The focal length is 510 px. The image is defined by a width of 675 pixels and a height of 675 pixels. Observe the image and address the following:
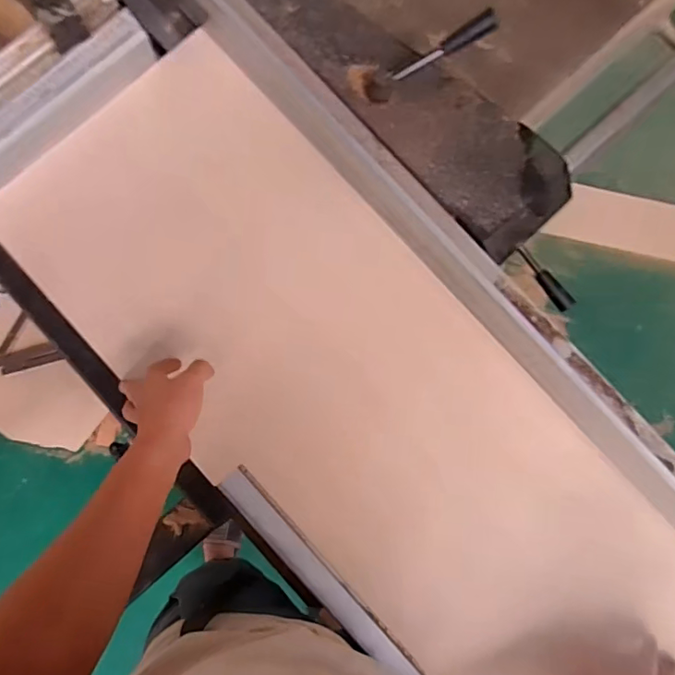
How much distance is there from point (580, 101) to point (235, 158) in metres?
0.487

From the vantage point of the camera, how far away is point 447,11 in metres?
0.815

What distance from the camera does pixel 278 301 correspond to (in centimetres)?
69.4

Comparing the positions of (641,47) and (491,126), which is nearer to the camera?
(491,126)

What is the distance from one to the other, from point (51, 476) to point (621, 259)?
1.680m

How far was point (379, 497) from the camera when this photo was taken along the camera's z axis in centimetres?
65.8

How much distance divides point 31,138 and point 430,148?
0.501 m

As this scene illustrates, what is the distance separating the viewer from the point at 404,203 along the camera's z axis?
2.249 ft

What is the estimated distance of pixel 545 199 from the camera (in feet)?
2.324

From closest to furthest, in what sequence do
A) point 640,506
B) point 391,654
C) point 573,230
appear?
point 391,654
point 640,506
point 573,230

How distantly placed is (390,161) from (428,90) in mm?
106

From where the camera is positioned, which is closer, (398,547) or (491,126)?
(398,547)

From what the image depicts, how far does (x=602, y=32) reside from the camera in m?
0.818

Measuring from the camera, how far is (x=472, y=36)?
27.22 inches

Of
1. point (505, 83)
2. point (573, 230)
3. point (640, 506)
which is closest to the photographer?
point (640, 506)

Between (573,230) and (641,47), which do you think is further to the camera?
(573,230)

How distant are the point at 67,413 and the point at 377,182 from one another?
3.696 feet

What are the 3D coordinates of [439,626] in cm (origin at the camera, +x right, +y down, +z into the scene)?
(13.3, 38.3, 62.7)

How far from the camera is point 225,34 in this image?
76.1 centimetres

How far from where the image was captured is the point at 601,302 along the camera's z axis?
5.142ft

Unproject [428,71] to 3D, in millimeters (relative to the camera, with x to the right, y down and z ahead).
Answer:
(109, -316, 711)

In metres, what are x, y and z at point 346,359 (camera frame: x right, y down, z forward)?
(0.010, 0.037, 0.692)

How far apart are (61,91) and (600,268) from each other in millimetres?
1384
